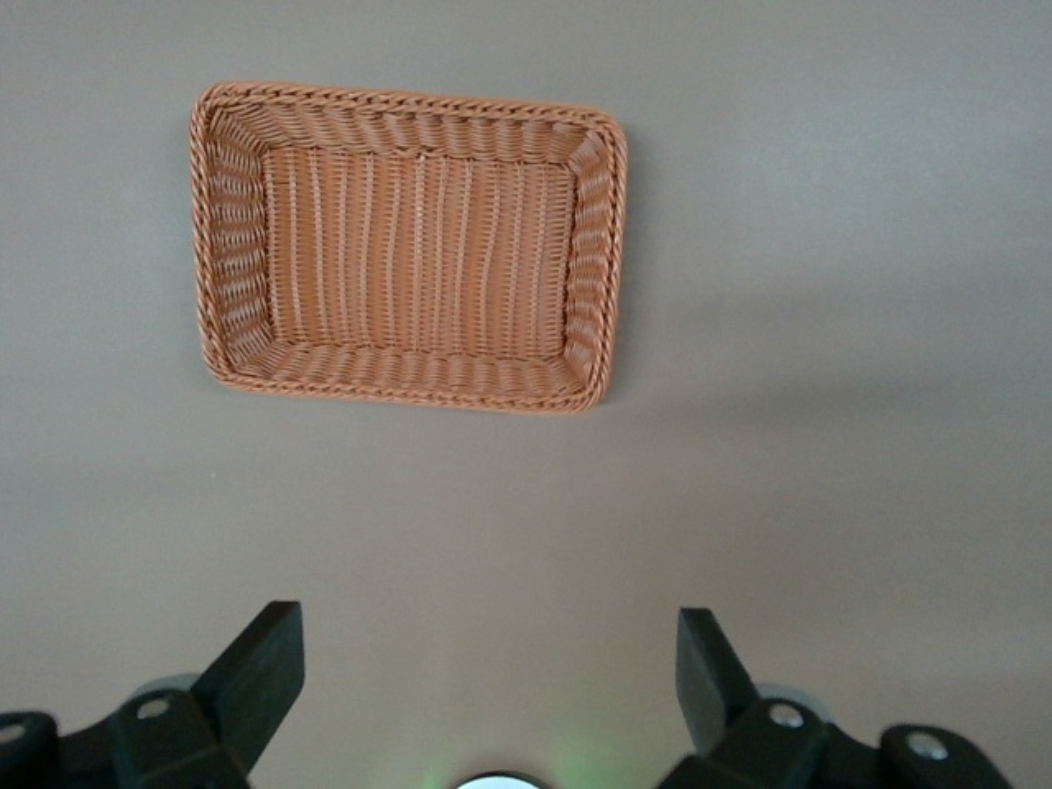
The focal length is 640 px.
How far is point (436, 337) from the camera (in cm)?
59.0
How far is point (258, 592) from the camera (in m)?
0.645
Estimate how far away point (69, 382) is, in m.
0.599
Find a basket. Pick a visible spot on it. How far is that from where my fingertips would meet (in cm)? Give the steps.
Where the fingertips would meet: at (491, 642), depth ≈ 16.4 cm
Basket: at (403, 247), depth ≈ 57.2 cm
Ahead = object depth - fingertip depth = 57.2 - 16.4 = 40.8 cm
Right of the fingertips ≈ -10.4 cm
Down from the fingertips ≈ -20.1 cm
Distance = √(ahead² + right² + down²) = √(40.8² + (-10.4)² + (-20.1)²) = 46.7 cm
